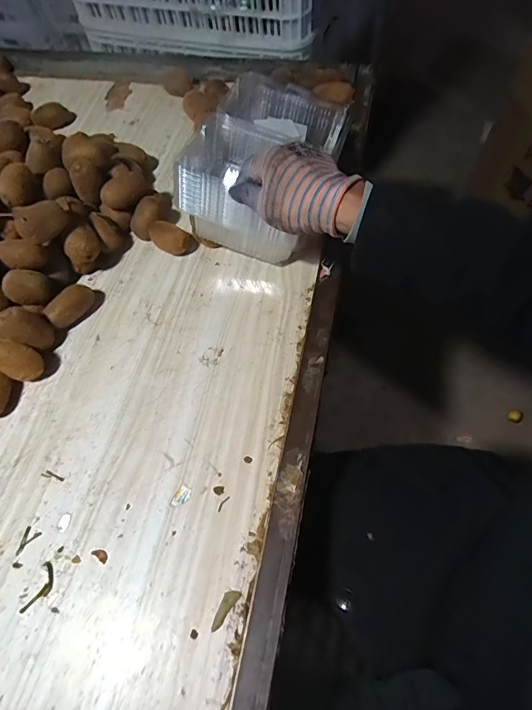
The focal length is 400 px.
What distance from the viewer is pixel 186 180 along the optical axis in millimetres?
462

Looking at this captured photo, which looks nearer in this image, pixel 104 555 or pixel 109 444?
pixel 104 555

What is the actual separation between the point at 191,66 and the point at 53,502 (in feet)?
2.54

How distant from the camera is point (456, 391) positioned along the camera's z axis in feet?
4.03

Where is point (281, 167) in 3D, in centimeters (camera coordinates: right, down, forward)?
(1.4, -17.4, 37.4)

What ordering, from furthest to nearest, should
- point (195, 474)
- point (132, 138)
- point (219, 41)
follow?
point (219, 41)
point (132, 138)
point (195, 474)

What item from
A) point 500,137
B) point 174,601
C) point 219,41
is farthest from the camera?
point 500,137

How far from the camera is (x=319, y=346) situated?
46.2cm

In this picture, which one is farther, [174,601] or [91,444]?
[91,444]

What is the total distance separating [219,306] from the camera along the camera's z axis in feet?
1.75

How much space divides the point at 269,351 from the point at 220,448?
0.13 m

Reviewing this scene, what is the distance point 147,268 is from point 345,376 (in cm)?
84.1

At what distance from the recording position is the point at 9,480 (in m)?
0.45

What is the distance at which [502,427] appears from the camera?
3.927 feet

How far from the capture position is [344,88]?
64.4 cm

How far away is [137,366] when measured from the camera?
0.50 meters

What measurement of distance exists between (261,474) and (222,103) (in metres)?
0.49

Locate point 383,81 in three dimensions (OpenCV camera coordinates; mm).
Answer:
(428, -1000, 1472)

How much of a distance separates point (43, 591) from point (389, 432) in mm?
997

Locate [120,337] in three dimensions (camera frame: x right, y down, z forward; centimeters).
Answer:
(-18.8, -2.3, 52.2)

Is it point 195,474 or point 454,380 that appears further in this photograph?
point 454,380

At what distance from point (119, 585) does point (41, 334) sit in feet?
0.97

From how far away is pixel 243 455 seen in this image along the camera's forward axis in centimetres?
44.2
